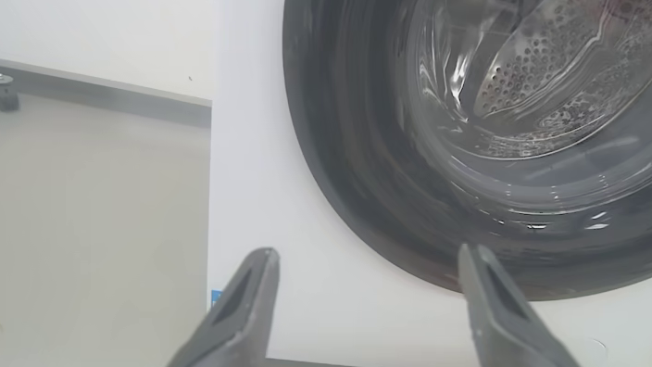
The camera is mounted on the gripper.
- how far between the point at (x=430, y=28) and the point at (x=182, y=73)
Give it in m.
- 0.918 meters
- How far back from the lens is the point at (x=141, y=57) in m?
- 1.166 meters
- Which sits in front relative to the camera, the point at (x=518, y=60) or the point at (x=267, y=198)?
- the point at (x=518, y=60)
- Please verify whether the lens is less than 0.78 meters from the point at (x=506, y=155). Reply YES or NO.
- YES
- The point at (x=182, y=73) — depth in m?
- 1.175 meters
